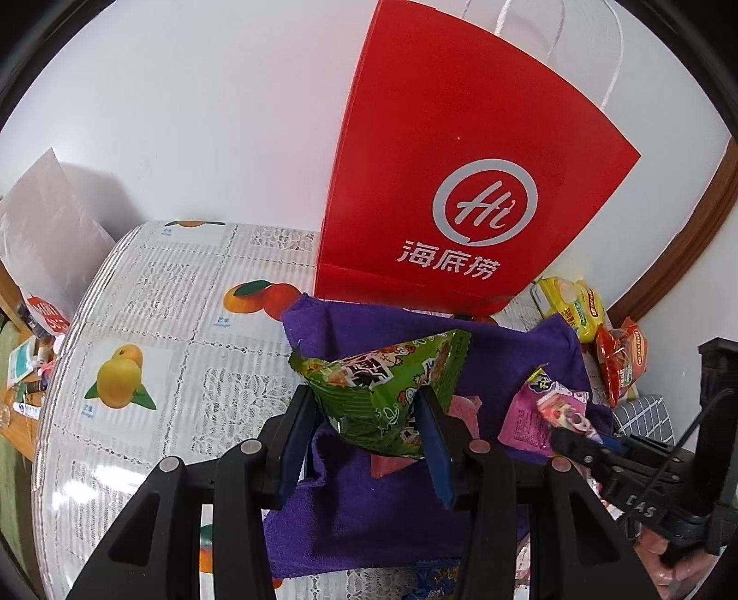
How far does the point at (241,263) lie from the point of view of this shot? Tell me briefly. It's roughly 293 mm from the lens.
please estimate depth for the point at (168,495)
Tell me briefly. 49 mm.
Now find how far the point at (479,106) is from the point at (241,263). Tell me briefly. My estimate is 276 mm.
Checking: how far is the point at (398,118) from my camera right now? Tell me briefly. It's roughly 131 mm from the lens.
